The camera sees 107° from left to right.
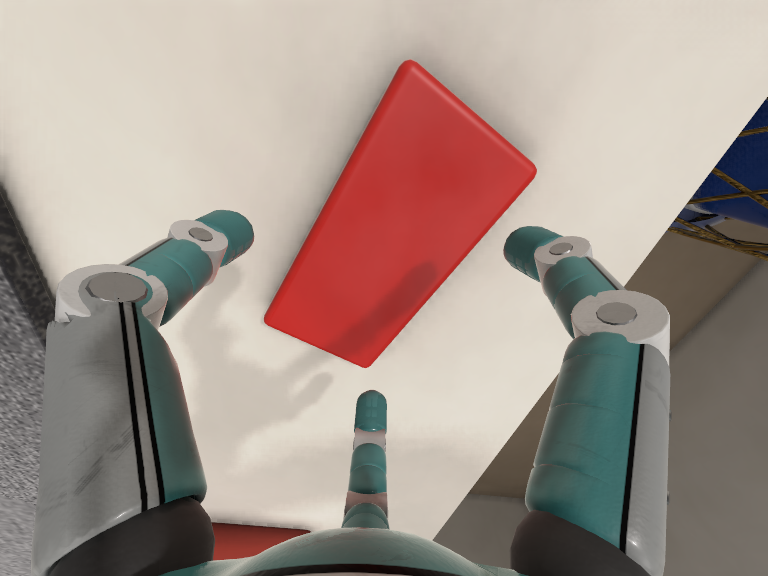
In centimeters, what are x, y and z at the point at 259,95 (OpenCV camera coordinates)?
(-6.5, -10.0, 14.7)

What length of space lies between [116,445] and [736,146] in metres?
1.020

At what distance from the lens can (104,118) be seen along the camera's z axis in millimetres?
151

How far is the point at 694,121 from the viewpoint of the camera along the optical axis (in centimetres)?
15.6

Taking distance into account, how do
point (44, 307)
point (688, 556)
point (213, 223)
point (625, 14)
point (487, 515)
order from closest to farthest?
point (213, 223) → point (625, 14) → point (44, 307) → point (688, 556) → point (487, 515)

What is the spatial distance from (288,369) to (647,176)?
0.291 meters

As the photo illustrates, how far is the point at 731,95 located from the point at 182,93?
0.288 m

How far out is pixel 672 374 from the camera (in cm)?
124.0

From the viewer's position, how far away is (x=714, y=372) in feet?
3.623

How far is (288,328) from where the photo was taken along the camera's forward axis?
0.659ft

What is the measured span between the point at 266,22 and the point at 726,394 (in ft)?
5.609

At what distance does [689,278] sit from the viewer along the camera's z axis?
1.071 meters

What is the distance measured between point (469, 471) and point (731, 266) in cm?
140.7

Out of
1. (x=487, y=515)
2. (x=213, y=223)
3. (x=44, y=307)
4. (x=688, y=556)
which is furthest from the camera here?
(x=487, y=515)

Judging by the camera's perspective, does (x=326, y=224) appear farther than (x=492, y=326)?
No

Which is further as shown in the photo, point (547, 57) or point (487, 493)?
point (487, 493)

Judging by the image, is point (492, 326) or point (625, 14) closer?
point (625, 14)

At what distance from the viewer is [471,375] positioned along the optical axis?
257 millimetres

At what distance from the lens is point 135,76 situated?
142 mm

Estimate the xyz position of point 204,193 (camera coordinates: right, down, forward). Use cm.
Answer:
(-10.9, -5.7, 17.2)

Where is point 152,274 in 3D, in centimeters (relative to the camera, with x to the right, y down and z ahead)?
(-5.7, -0.3, 6.9)

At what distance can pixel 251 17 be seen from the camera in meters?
0.131

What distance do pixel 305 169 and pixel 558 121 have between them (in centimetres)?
14.3
